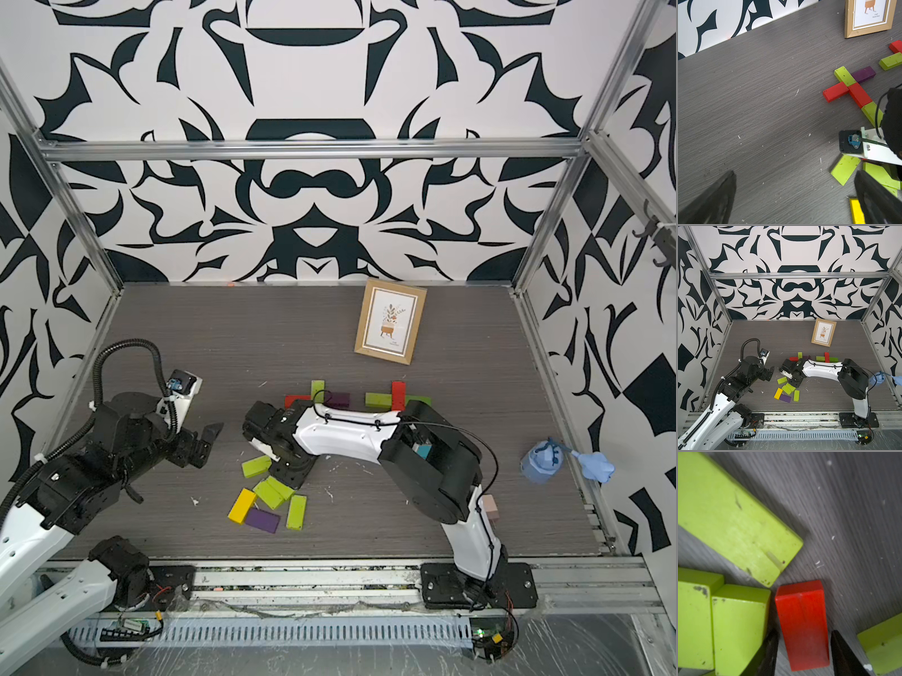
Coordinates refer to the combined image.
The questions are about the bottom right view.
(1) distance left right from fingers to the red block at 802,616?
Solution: 0.1 in to the left
